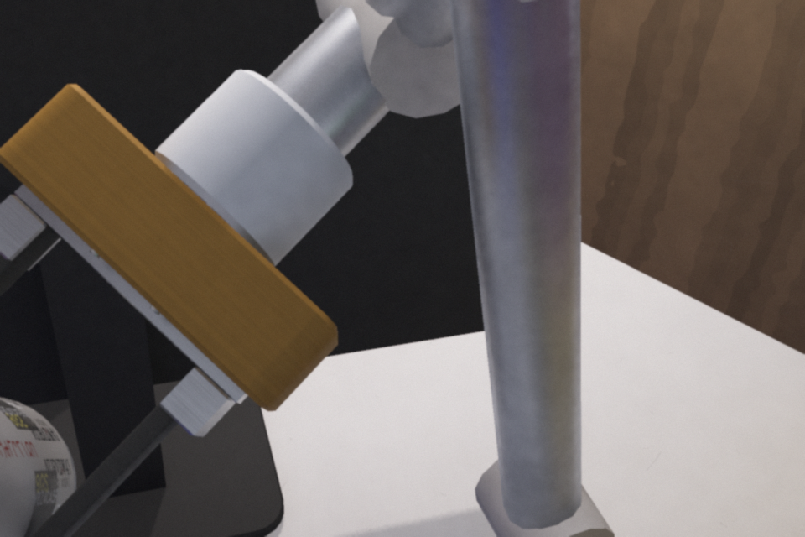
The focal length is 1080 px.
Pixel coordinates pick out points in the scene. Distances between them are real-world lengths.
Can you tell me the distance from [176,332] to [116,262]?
40 millimetres

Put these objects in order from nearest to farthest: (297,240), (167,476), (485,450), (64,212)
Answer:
1. (64,212)
2. (297,240)
3. (167,476)
4. (485,450)

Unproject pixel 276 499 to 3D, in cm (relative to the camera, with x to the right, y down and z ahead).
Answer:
(-9.4, 17.1, 79.8)

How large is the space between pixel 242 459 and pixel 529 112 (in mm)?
493

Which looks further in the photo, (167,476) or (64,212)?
(167,476)

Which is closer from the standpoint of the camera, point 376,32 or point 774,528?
point 376,32

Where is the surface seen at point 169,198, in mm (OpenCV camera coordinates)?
(-94, -28, 435)

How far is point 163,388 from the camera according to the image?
2.851 feet

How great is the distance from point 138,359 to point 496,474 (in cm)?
24.3

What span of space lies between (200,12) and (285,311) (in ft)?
0.73

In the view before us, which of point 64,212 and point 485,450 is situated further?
point 485,450

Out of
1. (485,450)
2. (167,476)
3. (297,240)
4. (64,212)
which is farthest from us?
(485,450)

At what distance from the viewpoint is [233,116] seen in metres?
0.44

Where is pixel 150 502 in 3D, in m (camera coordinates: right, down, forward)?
(-0.185, 0.171, 0.789)

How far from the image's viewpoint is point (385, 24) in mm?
443

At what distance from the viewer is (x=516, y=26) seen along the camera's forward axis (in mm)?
379

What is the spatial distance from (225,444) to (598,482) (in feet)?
0.96

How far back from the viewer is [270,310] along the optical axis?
0.43 metres

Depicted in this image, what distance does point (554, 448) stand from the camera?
579 mm

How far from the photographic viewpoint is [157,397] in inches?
33.91

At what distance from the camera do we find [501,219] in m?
0.45

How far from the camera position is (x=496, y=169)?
433 mm

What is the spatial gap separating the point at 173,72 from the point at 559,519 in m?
0.34
